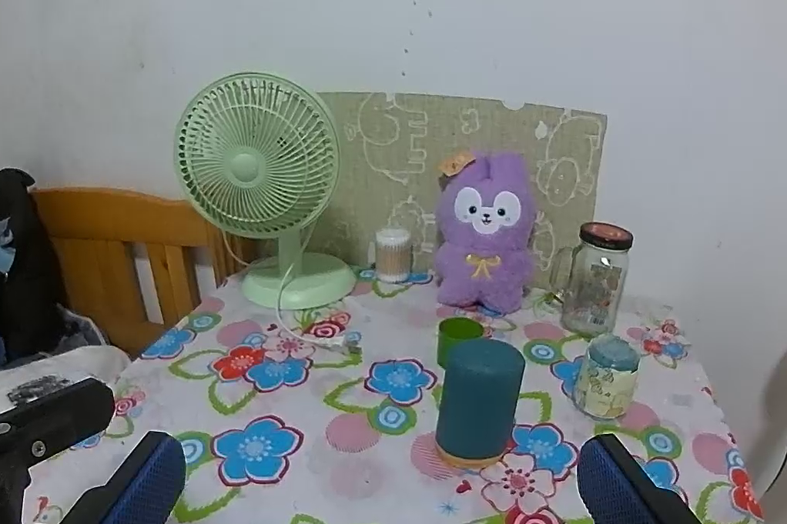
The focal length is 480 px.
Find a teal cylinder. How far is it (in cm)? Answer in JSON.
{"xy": [483, 372], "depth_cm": 35.7}
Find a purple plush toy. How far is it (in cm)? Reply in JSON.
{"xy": [483, 212], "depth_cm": 62.4}
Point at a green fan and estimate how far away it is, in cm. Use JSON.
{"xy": [257, 150], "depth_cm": 52.0}
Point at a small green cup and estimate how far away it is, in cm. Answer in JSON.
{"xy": [453, 327], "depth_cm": 53.4}
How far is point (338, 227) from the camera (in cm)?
77.7
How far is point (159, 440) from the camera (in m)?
0.100
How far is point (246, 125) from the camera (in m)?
0.515
